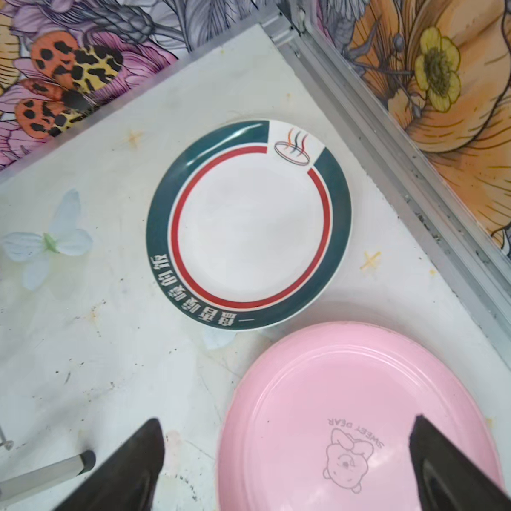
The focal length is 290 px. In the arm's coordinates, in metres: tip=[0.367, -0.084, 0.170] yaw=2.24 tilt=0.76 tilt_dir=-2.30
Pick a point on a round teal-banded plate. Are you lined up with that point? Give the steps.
Round teal-banded plate: at (249, 219)
Going straight down, the gripper lands at: (317, 385)
Gap right in the image ≈ -0.066 m
Gap up in the image ≈ 0.148 m
Image right, in the arm's axes = (cos(yaw), sin(yaw)) = (cos(2.24), sin(2.24)) = (-0.620, 0.784)
Image up, in the arm's axes = (-sin(yaw), cos(yaw)) = (-0.784, -0.620)
Move = gap right × image right + gap up × image up = -0.066 × (-0.620, 0.784) + 0.148 × (-0.784, -0.620) = (-0.075, -0.144) m
New position = tip + move = (0.367, -0.084) + (-0.075, -0.144) = (0.292, -0.228) m
Length of the move = √((-0.075)² + (-0.144)²) = 0.162 m
Lined up (within 0.02 m)? 0.162 ≥ 0.02, so no
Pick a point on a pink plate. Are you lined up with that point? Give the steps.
Pink plate: at (332, 396)
Going straight down, the gripper lands at: (317, 385)
Gap right in the image ≈ 0.012 m
Gap up in the image ≈ -0.009 m
Image right, in the arm's axes = (cos(yaw), sin(yaw)) = (cos(2.24), sin(2.24)) = (-0.620, 0.784)
Image up, in the arm's axes = (-sin(yaw), cos(yaw)) = (-0.784, -0.620)
Move = gap right × image right + gap up × image up = 0.012 × (-0.620, 0.784) + (-0.009) × (-0.784, -0.620) = (0.000, 0.015) m
New position = tip + move = (0.367, -0.084) + (0.000, 0.015) = (0.367, -0.069) m
Length of the move = √(0.000² + 0.015²) = 0.015 m
Lined up (within 0.02 m)? 0.015 < 0.02, so yes
